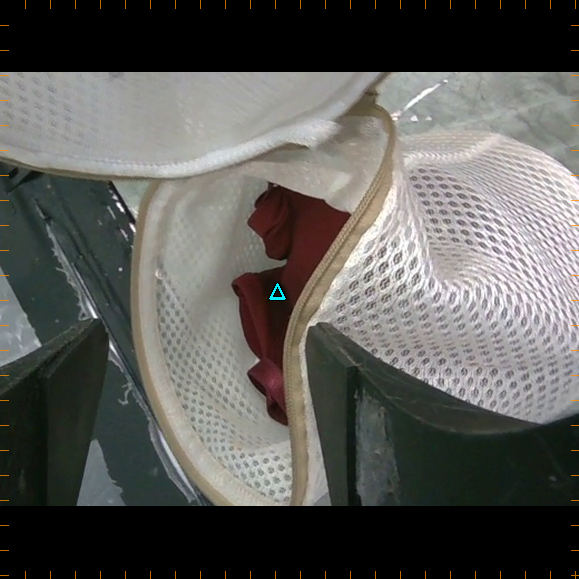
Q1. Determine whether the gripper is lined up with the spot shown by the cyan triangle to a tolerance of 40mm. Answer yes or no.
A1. No

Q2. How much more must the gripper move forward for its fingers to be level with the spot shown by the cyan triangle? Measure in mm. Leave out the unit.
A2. 80

